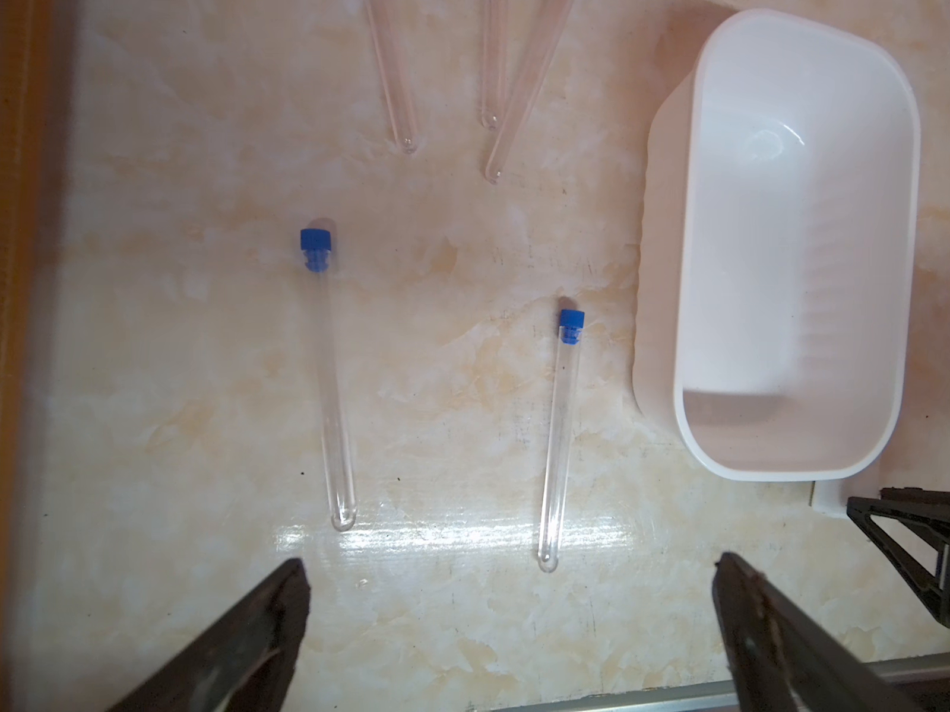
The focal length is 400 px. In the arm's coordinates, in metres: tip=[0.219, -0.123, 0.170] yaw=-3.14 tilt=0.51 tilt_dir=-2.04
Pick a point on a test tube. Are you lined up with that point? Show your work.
Test tube: at (569, 315)
Where the gripper would land: (442, 430)
Gap right in the picture ≈ 0.079 m
Gap up in the picture ≈ 0.068 m
Picture right, in the arm's axes = (cos(yaw), sin(yaw)) = (cos(-3.14), sin(-3.14)) = (-1.000, -0.002)
Picture up, in the arm's axes = (-sin(yaw), cos(yaw)) = (0.002, -1.000)
Move = gap right * picture right + gap up * picture up = 0.079 * (-1.000, -0.002) + 0.068 * (0.002, -1.000) = (-0.079, -0.068) m
Goal = tip + move = (0.219, -0.123) + (-0.079, -0.068) = (0.140, -0.191) m
Distance to move = sqrt((-0.079)^2 + (-0.068)^2) = 0.104 m
Lined up (within 0.02 m)? 0.104 >= 0.02, so no
